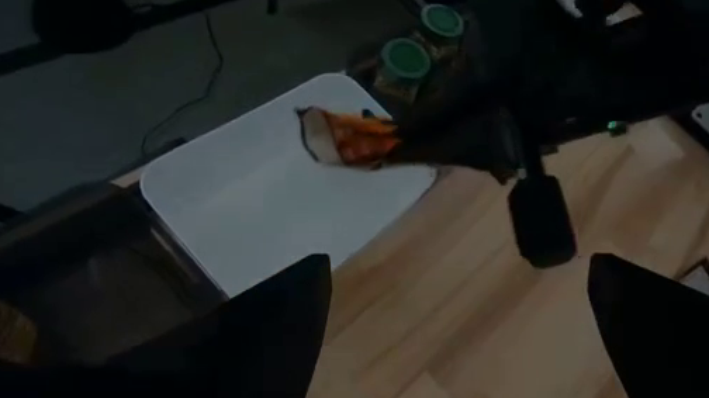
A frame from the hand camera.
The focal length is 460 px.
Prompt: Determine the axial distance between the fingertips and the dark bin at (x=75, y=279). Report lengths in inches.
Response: 7.6

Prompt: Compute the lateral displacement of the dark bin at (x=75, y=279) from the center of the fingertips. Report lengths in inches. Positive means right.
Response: -10.5

